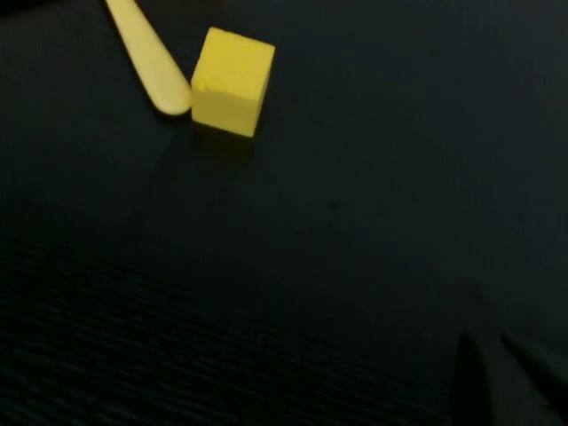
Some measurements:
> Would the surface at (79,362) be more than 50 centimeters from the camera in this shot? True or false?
False
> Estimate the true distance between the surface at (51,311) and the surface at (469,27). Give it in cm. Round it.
30
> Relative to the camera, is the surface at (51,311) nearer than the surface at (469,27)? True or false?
True
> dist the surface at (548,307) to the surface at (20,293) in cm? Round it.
27
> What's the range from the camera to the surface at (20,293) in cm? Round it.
25
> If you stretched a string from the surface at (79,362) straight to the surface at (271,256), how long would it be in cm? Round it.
10
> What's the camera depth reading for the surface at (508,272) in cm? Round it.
30
